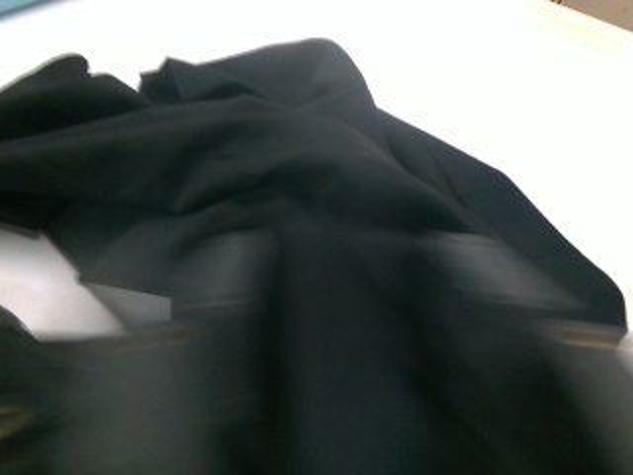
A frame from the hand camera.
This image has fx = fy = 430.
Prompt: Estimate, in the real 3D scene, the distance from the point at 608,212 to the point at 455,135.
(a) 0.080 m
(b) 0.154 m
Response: (a) 0.080 m

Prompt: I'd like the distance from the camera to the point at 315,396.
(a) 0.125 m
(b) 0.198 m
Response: (a) 0.125 m

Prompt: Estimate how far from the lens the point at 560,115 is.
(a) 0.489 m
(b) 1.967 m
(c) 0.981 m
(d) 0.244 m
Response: (d) 0.244 m

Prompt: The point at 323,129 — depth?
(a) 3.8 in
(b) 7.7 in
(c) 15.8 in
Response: (b) 7.7 in

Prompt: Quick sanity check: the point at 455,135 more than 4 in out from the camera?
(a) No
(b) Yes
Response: (b) Yes

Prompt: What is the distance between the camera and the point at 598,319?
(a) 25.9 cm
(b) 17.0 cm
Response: (b) 17.0 cm

